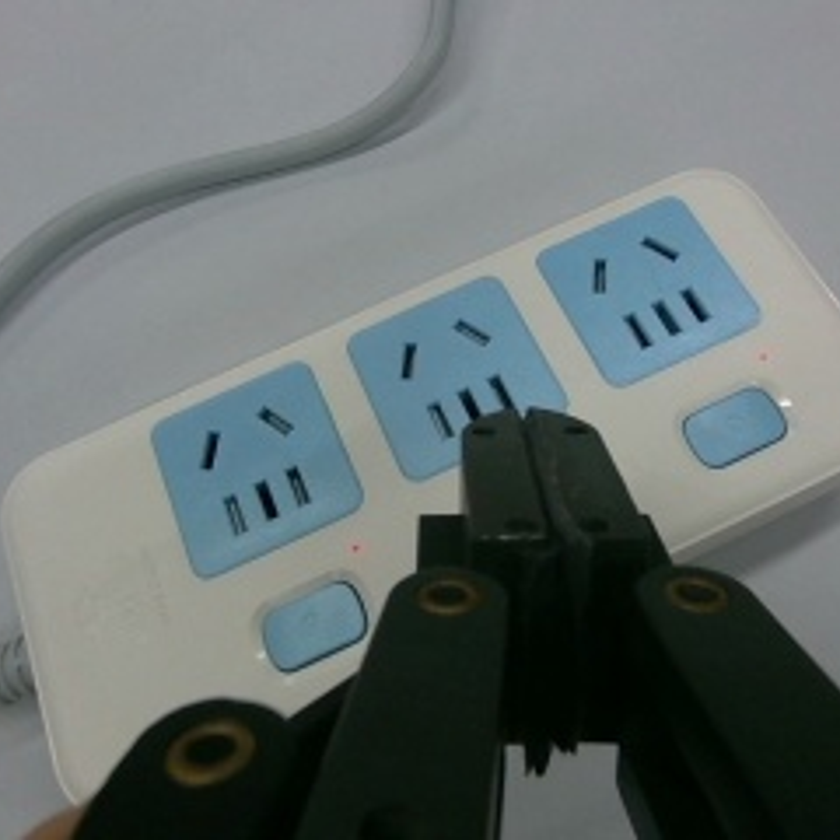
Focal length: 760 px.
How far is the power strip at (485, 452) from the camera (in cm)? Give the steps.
True size ≈ 16.6 cm
Edge pixels: (30, 649), (833, 302)
Size in the image = √((833 - 30)² + (649 - 302)²) = 875 px
Distance = focal length · true size / size in the image = 760 · 16.6 / 875 = 14.4 cm
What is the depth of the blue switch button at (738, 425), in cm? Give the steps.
True size ≈ 1.7 cm
Edge pixels: (695, 447), (777, 406)
Size in the image = √((777 - 695)² + (447 - 406)²) = 92 px
Distance = focal length · true size / size in the image = 760 · 1.7 / 92 = 14.0 cm
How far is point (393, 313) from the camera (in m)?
0.156
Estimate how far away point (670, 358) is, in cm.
14.6
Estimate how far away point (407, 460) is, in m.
0.143
